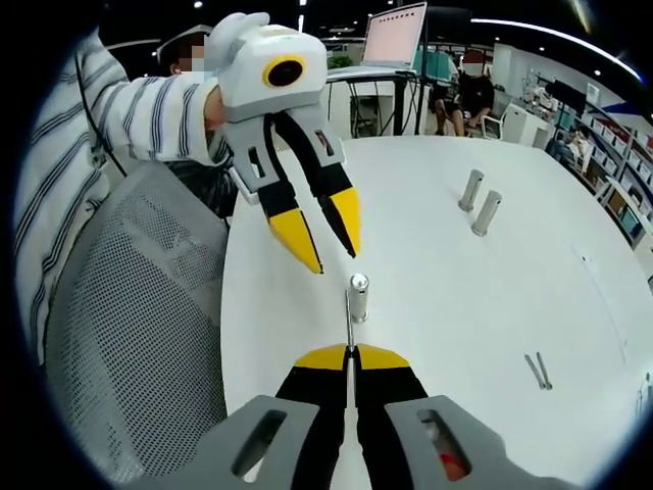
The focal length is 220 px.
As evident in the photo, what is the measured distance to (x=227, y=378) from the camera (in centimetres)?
15.6

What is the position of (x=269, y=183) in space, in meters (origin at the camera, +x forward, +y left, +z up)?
(0.133, 0.046, 0.044)

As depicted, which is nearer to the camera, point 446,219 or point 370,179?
point 446,219

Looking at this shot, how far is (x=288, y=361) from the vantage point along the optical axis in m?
0.170

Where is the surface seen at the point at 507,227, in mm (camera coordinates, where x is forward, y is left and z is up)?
(265, -263, 35)

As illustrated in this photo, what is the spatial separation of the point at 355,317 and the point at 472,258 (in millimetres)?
164

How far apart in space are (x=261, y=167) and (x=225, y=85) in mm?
66

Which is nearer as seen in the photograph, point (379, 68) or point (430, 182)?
point (430, 182)

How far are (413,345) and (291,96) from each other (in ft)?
0.741

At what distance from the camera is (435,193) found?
0.319m

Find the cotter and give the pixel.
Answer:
[349,327]

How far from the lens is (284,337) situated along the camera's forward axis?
18.6 centimetres

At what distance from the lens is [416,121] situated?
159.3cm

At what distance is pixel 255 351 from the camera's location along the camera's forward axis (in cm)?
17.6

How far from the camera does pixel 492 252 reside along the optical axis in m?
0.236

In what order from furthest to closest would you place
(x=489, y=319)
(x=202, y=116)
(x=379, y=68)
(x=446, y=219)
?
1. (x=379, y=68)
2. (x=446, y=219)
3. (x=489, y=319)
4. (x=202, y=116)

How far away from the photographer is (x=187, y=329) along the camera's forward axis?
7.05 inches
